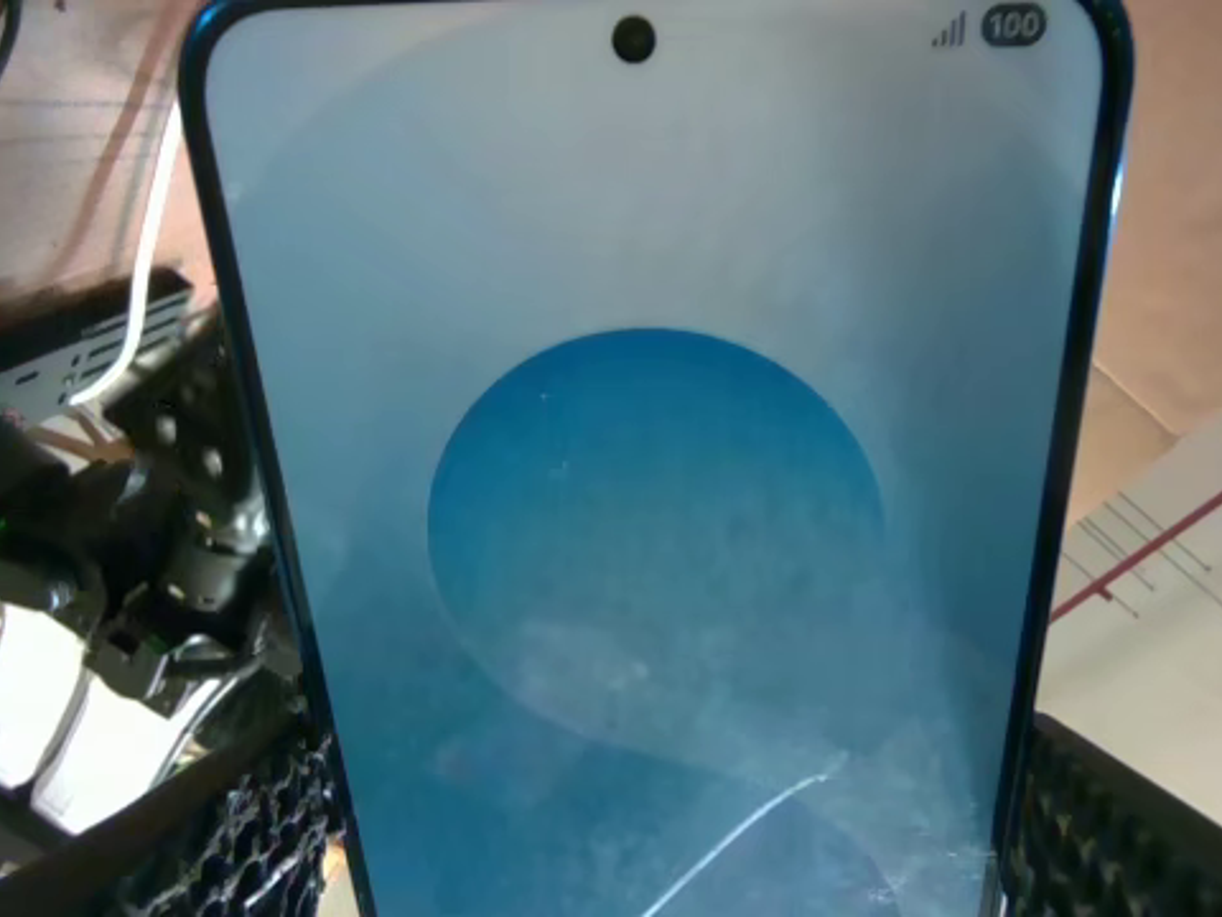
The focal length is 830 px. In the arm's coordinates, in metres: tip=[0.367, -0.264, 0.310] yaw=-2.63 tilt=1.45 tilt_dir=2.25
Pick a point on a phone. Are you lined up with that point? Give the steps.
Phone: pixel (660, 253)
Going straight down, the gripper lands at: (661, 752)
Gap right in the image ≈ 0.044 m
Gap up in the image ≈ 0.010 m
Image right, in the arm's axes = (cos(yaw), sin(yaw)) = (cos(-2.63), sin(-2.63)) = (-0.872, -0.490)
Image up, in the arm's axes = (-sin(yaw), cos(yaw)) = (0.490, -0.872)
Move = gap right × image right + gap up × image up = 0.044 × (-0.872, -0.490) + 0.010 × (0.490, -0.872) = (-0.033, -0.030) m
New position = tip + move = (0.367, -0.264) + (-0.033, -0.030) = (0.334, -0.294) m
Distance to move = √((-0.033)² + (-0.030)²) = 0.045 m
Lined up (within 0.02 m)? 0.045 ≥ 0.02, so no
